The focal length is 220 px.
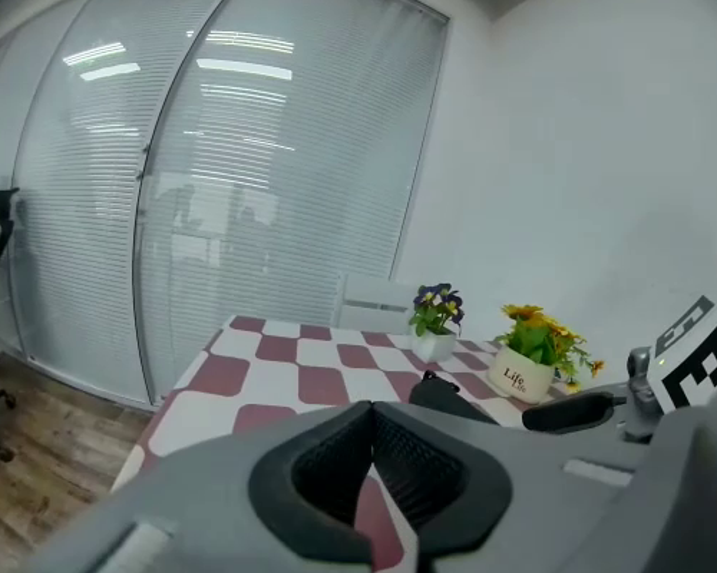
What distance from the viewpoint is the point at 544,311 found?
1.685ft

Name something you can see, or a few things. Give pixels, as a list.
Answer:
- case (452, 396)

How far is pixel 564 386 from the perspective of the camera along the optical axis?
14.33 inches

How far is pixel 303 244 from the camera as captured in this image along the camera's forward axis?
0.819 m

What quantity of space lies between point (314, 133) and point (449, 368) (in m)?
0.887

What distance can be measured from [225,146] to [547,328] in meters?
1.063

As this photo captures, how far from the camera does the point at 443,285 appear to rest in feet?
1.316

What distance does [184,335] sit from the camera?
759mm

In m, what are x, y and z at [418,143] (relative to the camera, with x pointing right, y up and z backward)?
(0.249, 0.624, -0.832)

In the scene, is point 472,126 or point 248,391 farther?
point 472,126

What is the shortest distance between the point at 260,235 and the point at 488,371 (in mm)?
826

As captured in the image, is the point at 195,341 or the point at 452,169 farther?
the point at 452,169

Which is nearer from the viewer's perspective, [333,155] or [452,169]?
[333,155]

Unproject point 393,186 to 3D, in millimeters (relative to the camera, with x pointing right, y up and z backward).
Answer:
(142, 417, -855)

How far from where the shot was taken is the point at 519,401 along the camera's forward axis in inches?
11.60

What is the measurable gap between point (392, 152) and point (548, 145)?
594 millimetres

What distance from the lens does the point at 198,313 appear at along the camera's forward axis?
2.507 feet

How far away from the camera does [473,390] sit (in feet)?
1.048
